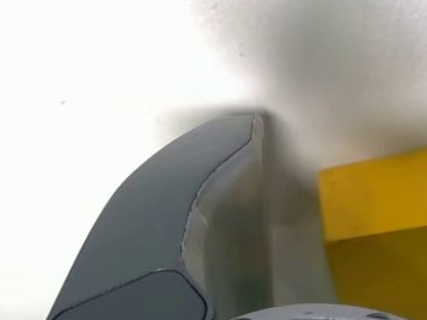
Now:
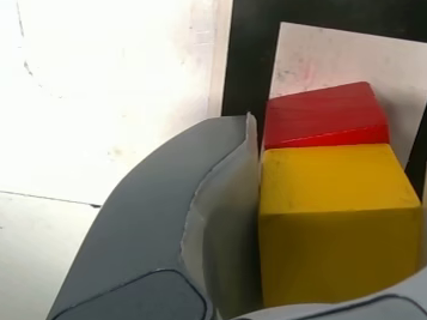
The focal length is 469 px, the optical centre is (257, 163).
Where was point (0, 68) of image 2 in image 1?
out of view
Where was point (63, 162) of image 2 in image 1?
out of view
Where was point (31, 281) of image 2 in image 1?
out of view
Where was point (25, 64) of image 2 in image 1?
out of view
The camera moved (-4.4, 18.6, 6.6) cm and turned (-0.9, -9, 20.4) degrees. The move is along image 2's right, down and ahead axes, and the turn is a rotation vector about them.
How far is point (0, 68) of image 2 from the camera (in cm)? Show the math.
Match in image 1: out of view, so can't triangulate
Estimated depth ≈ 18.2 cm
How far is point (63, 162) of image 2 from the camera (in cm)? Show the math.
Match in image 1: out of view, so can't triangulate
Estimated depth ≈ 20.2 cm
